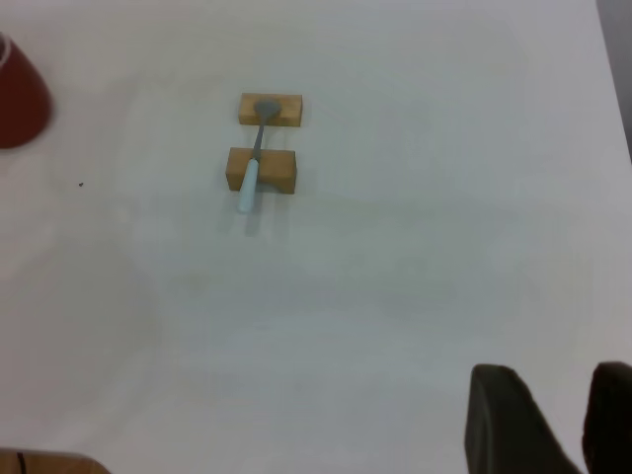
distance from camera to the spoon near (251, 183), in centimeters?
51.8 centimeters
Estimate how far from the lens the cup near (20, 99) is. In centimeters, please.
54.8 centimeters
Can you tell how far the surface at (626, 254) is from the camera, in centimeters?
51.9 centimeters
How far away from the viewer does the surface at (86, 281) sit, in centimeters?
51.0 centimeters
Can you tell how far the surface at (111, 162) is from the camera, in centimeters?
57.1 centimeters
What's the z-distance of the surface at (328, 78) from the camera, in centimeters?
62.2 centimeters
